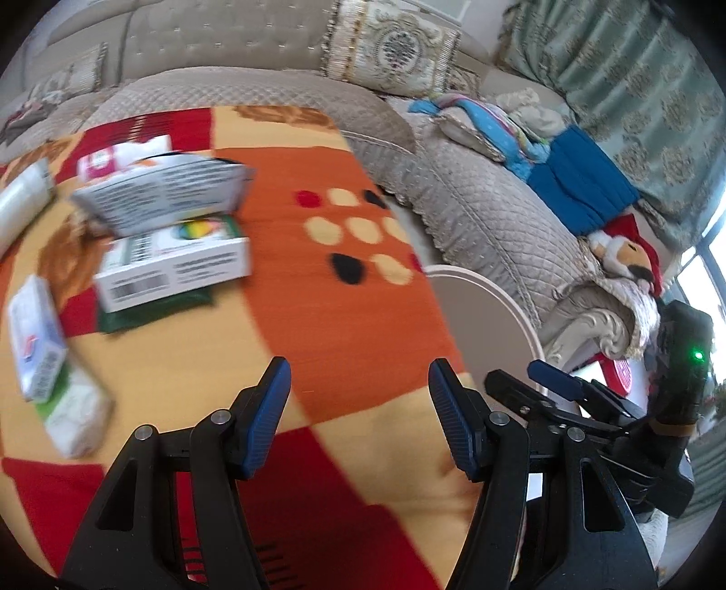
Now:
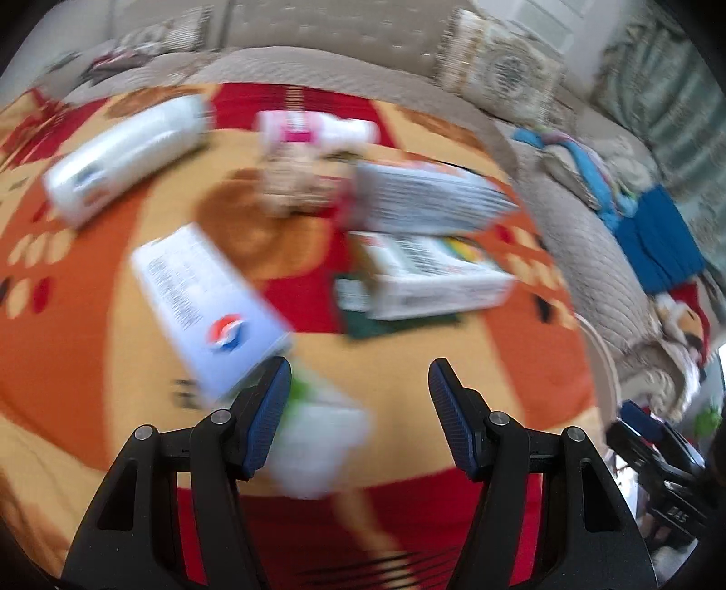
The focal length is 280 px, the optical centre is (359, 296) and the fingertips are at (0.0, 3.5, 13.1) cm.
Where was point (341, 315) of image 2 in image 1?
[100, 315]
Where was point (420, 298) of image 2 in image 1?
[140, 286]
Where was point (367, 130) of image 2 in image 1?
[166, 143]
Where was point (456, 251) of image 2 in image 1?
[189, 232]
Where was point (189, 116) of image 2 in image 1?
[39, 177]
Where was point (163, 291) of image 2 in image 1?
[11, 322]
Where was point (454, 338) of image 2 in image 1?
[206, 320]
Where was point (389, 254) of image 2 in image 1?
[115, 254]
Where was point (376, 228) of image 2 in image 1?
[122, 235]
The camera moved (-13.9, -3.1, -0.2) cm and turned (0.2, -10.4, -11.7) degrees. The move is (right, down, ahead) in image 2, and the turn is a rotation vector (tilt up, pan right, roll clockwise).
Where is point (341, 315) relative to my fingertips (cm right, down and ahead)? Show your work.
In image 1: (100, 315)
Lens distortion: too large to triangulate
Estimated depth ≈ 15.9 cm
Right of the camera = (x - centre x) × depth / focal length = (341 - 359) × 15.9 / 280 = -1.0 cm
Down from the camera = (y - centre y) × depth / focal length = (315 - 296) × 15.9 / 280 = 1.1 cm
From the fingertips = (right, down, depth) - fingertips = (-1.0, 1.1, 15.9) - (0.0, 3.5, 13.1) = (-1.0, -2.4, 2.8) cm
Between the fingers? no
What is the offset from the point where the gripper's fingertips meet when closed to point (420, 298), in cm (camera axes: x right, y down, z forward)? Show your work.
In image 1: (140, 286)
Lens distortion: too large to triangulate
Estimated depth ≈ 15.2 cm
Right of the camera = (x - centre x) × depth / focal length = (420 - 359) × 15.2 / 280 = 3.3 cm
Down from the camera = (y - centre y) × depth / focal length = (298 - 296) × 15.2 / 280 = 0.1 cm
From the fingertips = (right, down, depth) - fingertips = (3.3, 0.1, 15.2) - (0.0, 3.5, 13.1) = (3.3, -3.4, 2.1) cm
Between the fingers? no
